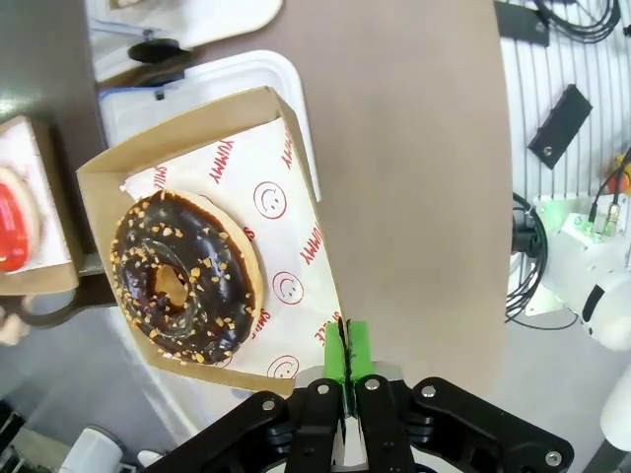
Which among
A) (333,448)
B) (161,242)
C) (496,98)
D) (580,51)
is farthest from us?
(580,51)

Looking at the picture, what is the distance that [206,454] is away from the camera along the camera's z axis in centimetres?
7.9

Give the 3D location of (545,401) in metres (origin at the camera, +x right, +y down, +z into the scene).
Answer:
(1.146, 0.796, 1.388)

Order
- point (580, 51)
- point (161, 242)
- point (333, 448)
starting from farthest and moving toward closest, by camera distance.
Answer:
point (580, 51)
point (161, 242)
point (333, 448)

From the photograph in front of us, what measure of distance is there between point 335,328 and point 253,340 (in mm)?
54

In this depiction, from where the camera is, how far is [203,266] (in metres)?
0.146

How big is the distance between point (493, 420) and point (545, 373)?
1.630 m

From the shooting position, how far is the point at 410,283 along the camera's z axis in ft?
1.553

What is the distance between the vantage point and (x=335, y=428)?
0.087 m

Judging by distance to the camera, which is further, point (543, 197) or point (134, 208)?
point (543, 197)

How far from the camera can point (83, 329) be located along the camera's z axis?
175.3cm

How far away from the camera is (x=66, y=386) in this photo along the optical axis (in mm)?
2050

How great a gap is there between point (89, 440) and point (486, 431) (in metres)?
3.209

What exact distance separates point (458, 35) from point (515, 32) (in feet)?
0.639

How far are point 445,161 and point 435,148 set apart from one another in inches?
0.79

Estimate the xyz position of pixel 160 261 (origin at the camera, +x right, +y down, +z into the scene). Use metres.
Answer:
(-0.071, 0.009, 0.154)

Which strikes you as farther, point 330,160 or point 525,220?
point 525,220

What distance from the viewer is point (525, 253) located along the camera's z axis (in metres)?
0.557

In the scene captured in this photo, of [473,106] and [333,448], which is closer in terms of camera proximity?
[333,448]

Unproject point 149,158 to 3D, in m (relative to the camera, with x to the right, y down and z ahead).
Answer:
(-0.084, -0.042, 0.165)

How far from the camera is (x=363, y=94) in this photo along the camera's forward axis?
38.1cm

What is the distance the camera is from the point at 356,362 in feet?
0.409

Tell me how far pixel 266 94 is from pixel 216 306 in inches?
3.60
